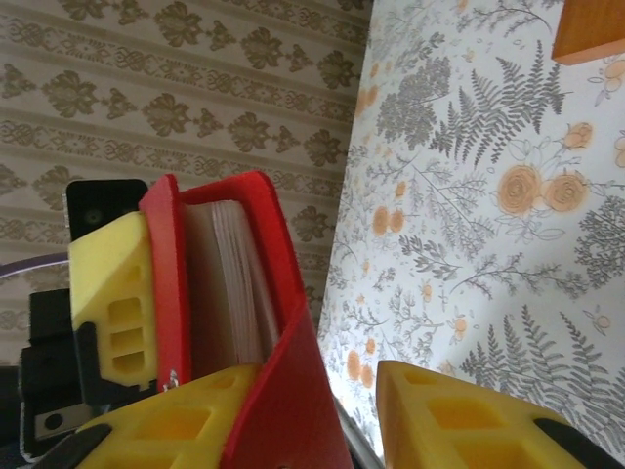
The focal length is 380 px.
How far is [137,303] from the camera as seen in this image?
0.418 feet

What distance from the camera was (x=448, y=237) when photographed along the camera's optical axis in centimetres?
37.7

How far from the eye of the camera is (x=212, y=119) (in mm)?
635

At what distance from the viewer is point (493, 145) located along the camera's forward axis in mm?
336

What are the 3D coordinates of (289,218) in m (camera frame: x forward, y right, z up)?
(0.702, -0.047, 0.029)

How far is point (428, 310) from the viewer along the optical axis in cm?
39.3

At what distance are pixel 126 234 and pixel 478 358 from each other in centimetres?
30.3

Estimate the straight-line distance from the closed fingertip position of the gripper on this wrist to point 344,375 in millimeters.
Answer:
490

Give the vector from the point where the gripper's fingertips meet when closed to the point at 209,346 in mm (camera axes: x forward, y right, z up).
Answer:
(5, -29, 7)

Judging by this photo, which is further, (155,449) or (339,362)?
(339,362)

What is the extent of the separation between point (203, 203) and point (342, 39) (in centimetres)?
69.0

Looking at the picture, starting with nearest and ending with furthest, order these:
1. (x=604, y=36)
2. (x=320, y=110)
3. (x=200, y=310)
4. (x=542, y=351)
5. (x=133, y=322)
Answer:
(x=200, y=310) → (x=133, y=322) → (x=604, y=36) → (x=542, y=351) → (x=320, y=110)

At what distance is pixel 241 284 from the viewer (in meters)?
0.088

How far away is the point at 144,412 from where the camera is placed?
0.067 m

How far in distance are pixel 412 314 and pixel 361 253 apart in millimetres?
148

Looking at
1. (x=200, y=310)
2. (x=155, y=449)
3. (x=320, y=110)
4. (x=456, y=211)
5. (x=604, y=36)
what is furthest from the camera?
(x=320, y=110)

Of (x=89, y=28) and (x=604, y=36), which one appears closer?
(x=604, y=36)

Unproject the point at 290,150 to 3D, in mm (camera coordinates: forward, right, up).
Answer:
(685, -45, 149)

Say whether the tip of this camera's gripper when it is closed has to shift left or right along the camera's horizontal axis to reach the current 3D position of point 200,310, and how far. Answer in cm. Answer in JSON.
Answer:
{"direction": "left", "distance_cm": 3.0}

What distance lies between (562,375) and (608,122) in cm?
17.0

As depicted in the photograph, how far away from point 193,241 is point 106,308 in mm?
52

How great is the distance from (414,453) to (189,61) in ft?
2.197

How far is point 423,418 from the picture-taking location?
0.064 m

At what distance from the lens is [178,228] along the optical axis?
0.091 metres

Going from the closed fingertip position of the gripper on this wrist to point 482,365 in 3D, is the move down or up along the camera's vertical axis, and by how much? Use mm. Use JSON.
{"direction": "down", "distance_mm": 75}

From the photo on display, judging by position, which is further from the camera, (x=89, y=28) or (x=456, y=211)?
(x=89, y=28)

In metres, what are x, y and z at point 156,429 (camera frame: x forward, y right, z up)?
(0.068, -0.028, -0.035)
